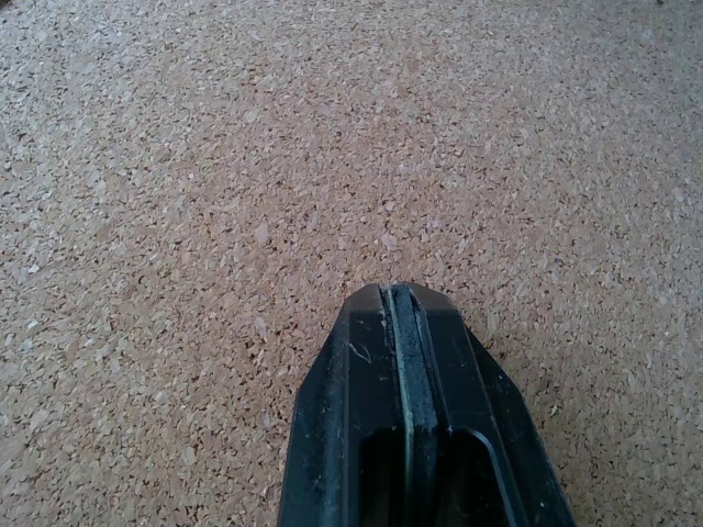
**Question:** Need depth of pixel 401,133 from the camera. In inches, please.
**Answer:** 5.0 inches

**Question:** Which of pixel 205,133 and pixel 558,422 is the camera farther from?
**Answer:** Pixel 205,133

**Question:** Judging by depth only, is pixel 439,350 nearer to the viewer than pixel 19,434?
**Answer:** Yes

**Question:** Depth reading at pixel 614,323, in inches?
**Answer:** 4.3 inches

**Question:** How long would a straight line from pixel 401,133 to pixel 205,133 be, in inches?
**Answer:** 2.2 inches

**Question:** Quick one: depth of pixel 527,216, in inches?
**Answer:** 4.7 inches

